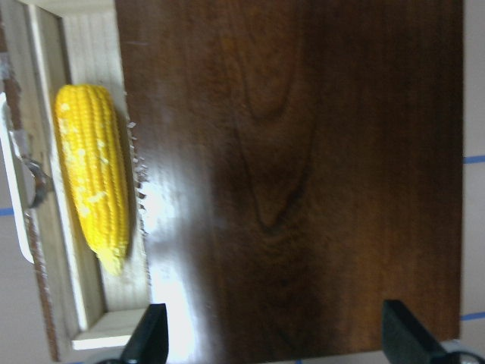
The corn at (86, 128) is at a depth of 30.2 cm.
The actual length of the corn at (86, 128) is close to 17.6 cm.
